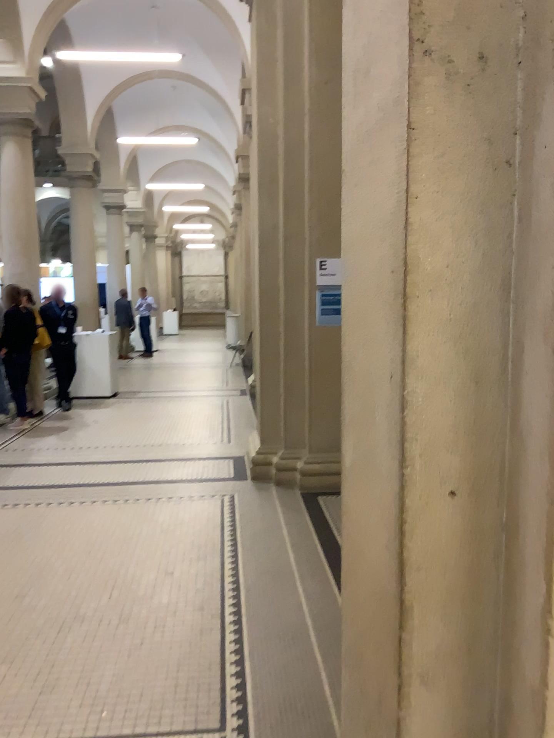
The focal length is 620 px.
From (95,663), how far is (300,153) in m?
3.80

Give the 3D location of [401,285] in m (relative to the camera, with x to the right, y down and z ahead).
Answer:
(0.21, -0.14, 1.03)

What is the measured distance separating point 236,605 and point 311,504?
1540mm

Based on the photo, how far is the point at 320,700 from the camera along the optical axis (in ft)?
7.56

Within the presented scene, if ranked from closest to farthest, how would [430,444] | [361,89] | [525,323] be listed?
1. [525,323]
2. [430,444]
3. [361,89]

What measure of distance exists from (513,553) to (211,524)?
3.29 meters

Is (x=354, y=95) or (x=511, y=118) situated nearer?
(x=511, y=118)

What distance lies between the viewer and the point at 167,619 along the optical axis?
2.91 meters

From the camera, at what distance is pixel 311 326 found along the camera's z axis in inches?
190

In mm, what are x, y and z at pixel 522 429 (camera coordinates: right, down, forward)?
(397, 102, 1001)

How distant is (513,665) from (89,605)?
251 cm

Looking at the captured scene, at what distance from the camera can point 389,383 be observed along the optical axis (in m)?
1.09

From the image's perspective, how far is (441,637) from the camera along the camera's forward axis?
1.10 metres

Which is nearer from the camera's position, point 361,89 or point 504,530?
point 504,530

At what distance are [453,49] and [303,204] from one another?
3833 mm

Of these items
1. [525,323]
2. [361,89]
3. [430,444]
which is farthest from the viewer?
[361,89]

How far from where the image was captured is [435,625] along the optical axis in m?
1.10

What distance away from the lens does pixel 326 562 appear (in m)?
3.53

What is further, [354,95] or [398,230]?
[354,95]

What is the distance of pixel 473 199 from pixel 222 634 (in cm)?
238

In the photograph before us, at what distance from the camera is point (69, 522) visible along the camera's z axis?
4.27m

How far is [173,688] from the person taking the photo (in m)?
2.39

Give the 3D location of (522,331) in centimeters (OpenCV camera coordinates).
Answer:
(39, -6, 99)
